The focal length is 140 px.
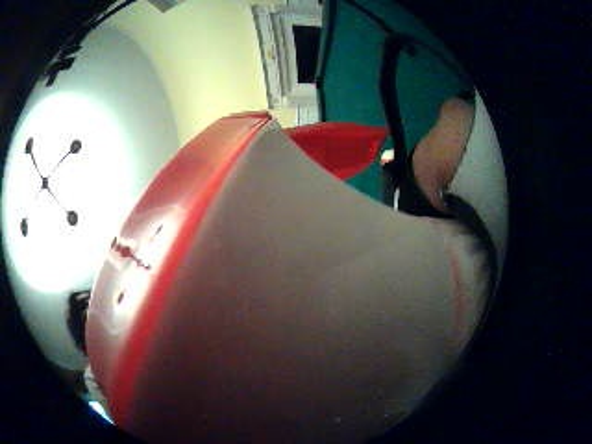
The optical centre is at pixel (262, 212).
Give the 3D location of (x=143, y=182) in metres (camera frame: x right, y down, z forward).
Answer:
(-2.617, -0.667, 2.531)

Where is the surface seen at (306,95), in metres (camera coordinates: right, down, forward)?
(0.762, -2.049, 1.984)

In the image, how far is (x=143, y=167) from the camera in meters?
2.460

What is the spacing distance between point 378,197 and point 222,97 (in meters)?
3.136

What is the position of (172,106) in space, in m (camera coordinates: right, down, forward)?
(-2.008, -2.392, 2.387)

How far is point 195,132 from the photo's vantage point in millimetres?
2843

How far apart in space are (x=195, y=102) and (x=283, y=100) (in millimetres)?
1838

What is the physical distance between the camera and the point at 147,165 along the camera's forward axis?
2.521m

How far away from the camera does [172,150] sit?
2.968 meters

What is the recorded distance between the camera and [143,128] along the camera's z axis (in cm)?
220.1

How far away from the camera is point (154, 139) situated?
2.495 m

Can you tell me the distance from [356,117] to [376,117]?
0.547 ft

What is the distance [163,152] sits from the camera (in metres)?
2.778

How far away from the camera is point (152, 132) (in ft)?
7.873

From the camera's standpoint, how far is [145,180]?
2.560 meters
